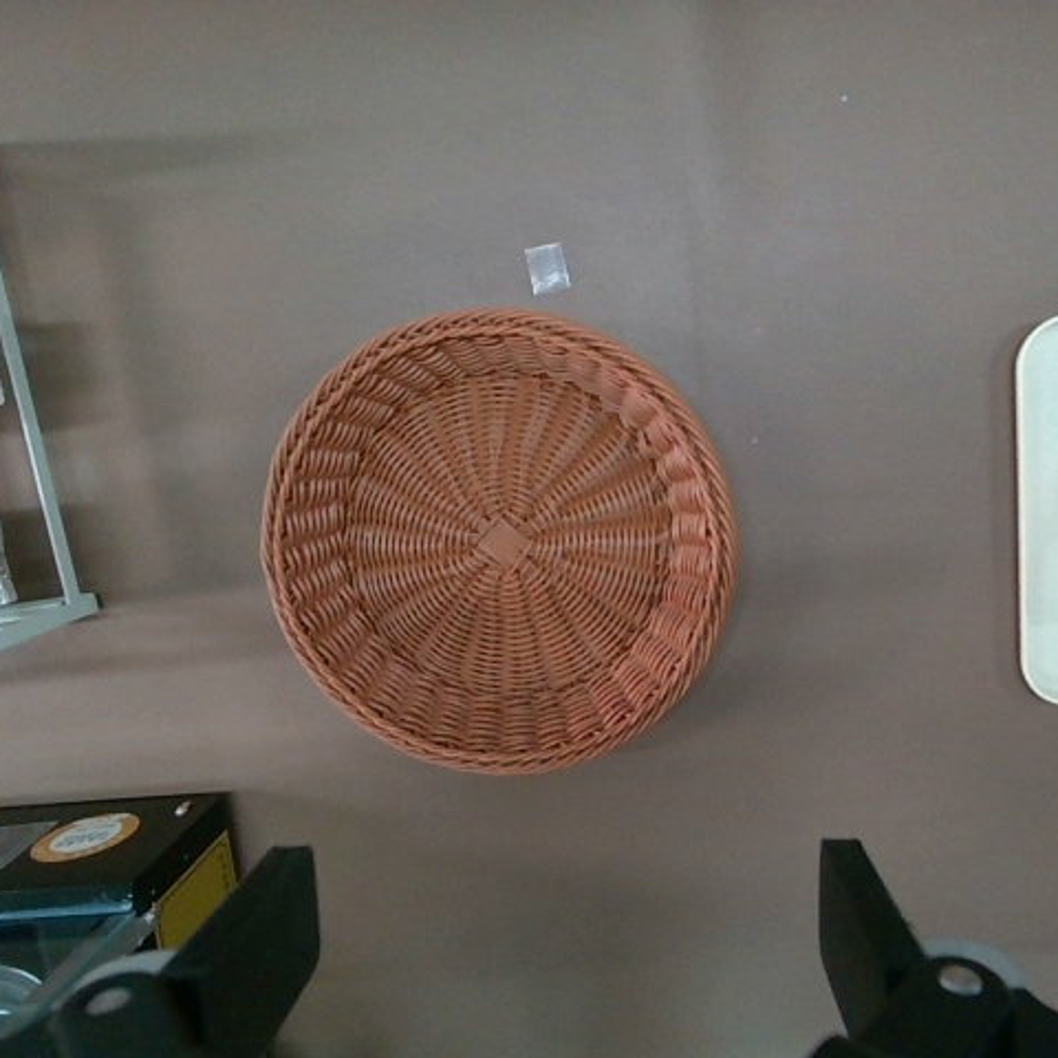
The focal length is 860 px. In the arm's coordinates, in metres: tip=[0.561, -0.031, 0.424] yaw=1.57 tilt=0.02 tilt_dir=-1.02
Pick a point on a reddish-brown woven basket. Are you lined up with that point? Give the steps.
Reddish-brown woven basket: pixel (499, 538)
Spot straight below the gripper: (614, 511)
Offset right in the picture ≈ -0.077 m
Offset up in the picture ≈ -0.017 m
Picture right, in the arm's axes = (cos(yaw), sin(yaw)) = (cos(1.57), sin(1.57)) = (0.001, 1.000)
Picture up, in the arm's axes = (-sin(yaw), cos(yaw)) = (-1.000, 0.001)
Move = offset right × picture right + offset up × picture up = -0.077 × (0.001, 1.000) + (-0.017) × (-1.000, 0.001) = (0.017, -0.077) m
Target = tip + move = (0.561, -0.031) + (0.017, -0.077) = (0.578, -0.108) m
Distance to move = √(0.017² + (-0.077)²) = 0.079 m
Lined up (within 0.02 m)? 0.079 ≥ 0.02, so no
